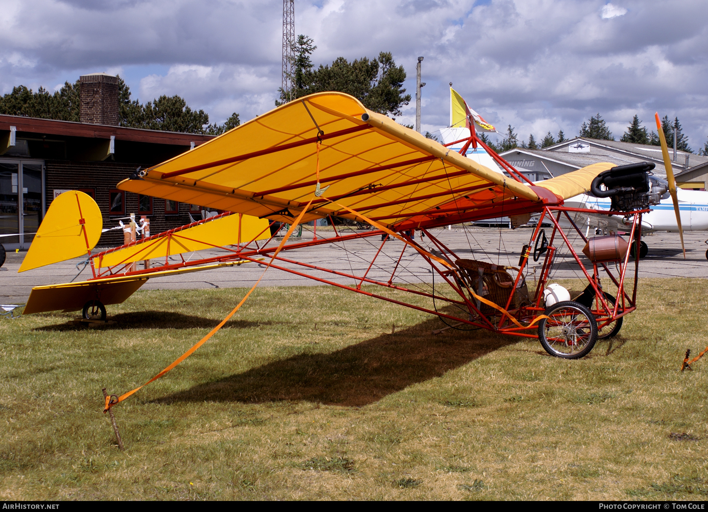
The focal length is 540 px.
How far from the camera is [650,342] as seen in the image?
24.0 feet

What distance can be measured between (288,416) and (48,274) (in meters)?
11.9

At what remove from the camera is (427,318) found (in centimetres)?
971

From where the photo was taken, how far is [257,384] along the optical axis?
5957mm

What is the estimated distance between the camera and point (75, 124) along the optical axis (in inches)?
816

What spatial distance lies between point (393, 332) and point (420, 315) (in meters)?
1.46

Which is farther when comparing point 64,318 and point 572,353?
point 64,318

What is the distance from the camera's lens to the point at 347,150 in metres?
5.04

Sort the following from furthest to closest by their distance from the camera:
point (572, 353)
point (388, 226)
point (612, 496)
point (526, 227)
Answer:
point (526, 227)
point (388, 226)
point (572, 353)
point (612, 496)

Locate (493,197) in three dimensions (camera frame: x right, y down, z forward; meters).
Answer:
(1.85, -0.77, 7.20)

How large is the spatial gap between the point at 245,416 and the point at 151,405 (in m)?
0.94

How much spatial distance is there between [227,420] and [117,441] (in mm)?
954

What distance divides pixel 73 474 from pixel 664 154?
688 centimetres

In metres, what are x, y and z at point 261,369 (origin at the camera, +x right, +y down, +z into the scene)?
(-1.11, 1.36, 6.53)

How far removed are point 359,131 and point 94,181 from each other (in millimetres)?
21155

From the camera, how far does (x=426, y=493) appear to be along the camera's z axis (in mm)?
3488

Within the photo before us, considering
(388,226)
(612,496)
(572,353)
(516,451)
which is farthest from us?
(388,226)

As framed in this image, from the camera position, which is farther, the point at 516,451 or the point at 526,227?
the point at 526,227

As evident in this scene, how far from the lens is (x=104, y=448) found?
4.16m

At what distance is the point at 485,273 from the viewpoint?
25.6ft

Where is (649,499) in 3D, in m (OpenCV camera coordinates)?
(1.81, 1.49, 3.32)

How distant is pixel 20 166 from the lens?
21.1 metres

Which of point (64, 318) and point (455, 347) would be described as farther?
point (64, 318)
